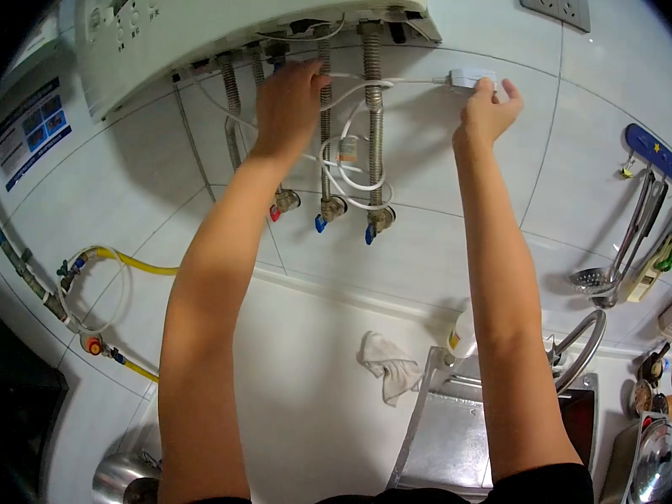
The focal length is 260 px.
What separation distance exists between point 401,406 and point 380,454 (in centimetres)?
13.9

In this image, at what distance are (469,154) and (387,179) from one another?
0.22 metres

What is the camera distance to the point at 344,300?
0.76m

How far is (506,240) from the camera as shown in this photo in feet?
0.73

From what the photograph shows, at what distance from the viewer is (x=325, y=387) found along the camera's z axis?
64.1 cm

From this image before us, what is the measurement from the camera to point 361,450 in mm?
489

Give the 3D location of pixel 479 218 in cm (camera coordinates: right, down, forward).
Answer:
(15.0, -3.7, 23.9)

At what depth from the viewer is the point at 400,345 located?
764 mm

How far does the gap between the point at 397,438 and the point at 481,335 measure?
17.05 inches

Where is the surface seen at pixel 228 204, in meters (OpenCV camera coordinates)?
(-0.103, -0.046, 0.228)

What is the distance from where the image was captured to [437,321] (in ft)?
2.19

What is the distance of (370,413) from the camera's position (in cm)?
56.1

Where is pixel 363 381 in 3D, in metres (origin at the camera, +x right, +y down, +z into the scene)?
(0.071, 0.344, 0.619)

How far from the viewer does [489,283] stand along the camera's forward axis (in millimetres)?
231

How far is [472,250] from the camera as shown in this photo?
25.8 cm
